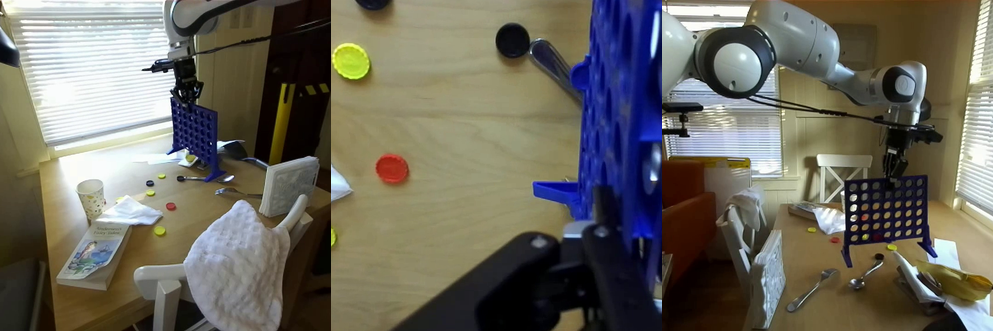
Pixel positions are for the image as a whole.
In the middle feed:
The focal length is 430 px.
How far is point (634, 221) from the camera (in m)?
0.133
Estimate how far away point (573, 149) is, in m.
0.457
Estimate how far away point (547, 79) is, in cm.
42.0
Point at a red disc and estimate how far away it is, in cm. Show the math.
Pixel: (392, 169)
Edge pixels: (380, 157), (404, 181)
Size in the image = √((404 − 380)² + (181 − 157)²) = 34 px
Real size ≈ 3.5 cm
Distance from the camera = focal length × real size ÷ size in the image = 430 × 3.5 ÷ 34 = 44.3 cm
